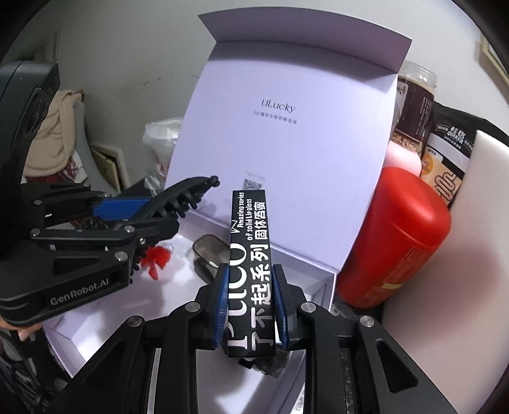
the black hair clip camera depth (millimetres) = 154
distant one of the smooth red jar, the open white gift box = open white gift box
width of the slim glossy black carton (millimetres) = 24
